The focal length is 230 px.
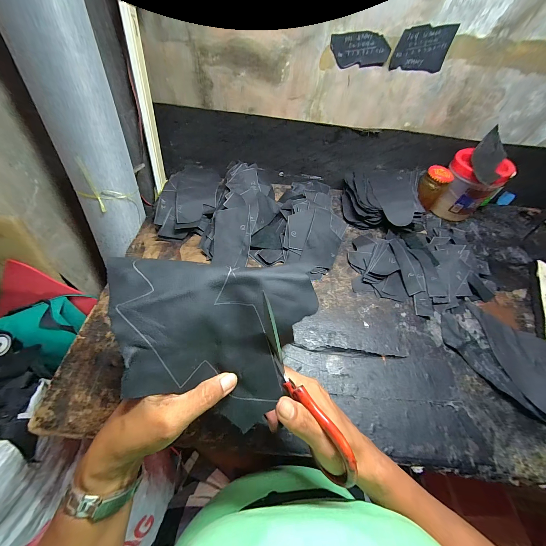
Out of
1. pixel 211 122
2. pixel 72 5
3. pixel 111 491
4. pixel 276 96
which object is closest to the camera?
pixel 111 491

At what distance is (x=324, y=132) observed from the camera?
60.3 centimetres

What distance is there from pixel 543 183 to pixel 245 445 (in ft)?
3.12

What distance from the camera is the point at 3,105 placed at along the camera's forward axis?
0.42m

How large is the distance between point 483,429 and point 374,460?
269 mm

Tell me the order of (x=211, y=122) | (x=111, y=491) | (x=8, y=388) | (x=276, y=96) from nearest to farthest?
(x=111, y=491)
(x=8, y=388)
(x=276, y=96)
(x=211, y=122)

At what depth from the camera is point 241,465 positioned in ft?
1.07

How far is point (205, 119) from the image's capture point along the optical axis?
2.056 ft

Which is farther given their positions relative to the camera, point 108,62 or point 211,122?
point 211,122

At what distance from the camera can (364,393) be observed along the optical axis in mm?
370

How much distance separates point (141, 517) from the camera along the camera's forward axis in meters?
0.62

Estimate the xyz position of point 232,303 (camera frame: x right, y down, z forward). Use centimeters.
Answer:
(-3.4, 2.6, 19.9)

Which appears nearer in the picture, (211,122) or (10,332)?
(10,332)

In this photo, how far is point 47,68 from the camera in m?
0.35

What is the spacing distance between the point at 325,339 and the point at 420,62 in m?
0.59

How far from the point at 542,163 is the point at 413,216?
425 mm

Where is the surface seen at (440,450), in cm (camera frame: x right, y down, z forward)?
(23.9, 25.4, 33.3)

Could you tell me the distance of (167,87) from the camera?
566 mm

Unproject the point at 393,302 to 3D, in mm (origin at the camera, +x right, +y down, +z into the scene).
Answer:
(245, 60, 473)

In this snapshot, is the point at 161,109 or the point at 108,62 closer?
the point at 108,62

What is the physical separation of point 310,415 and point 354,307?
0.30 m

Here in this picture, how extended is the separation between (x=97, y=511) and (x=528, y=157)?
3.548ft

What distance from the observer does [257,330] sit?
0.664 feet
